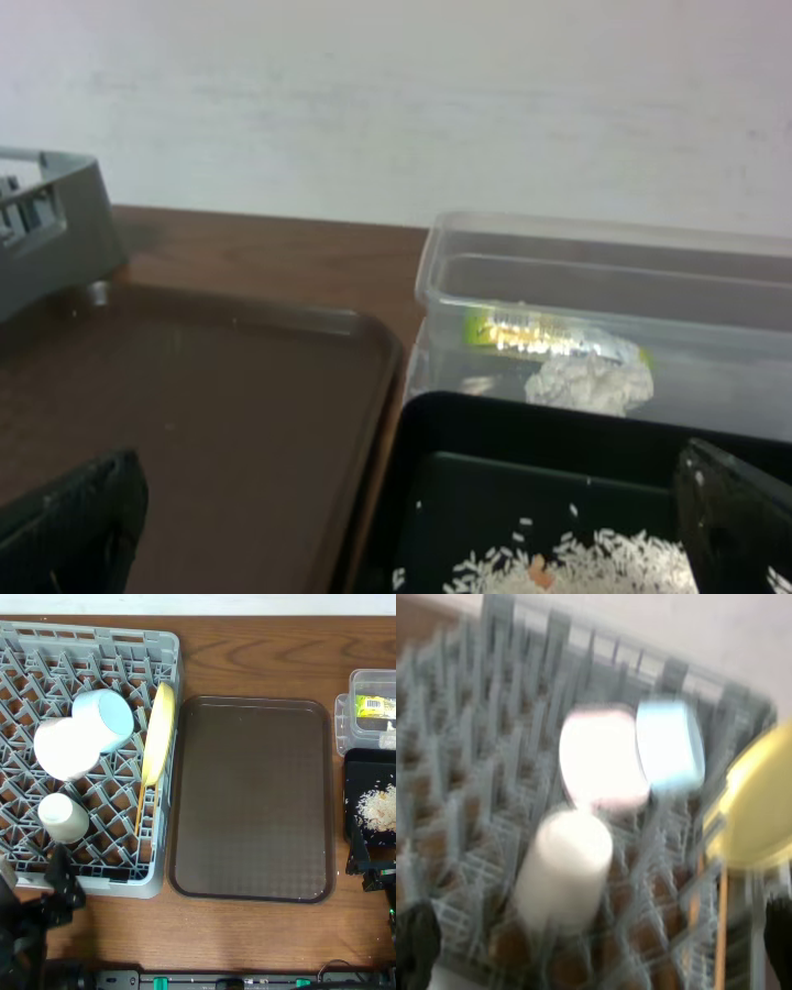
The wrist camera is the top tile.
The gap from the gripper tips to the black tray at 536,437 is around 23 cm.
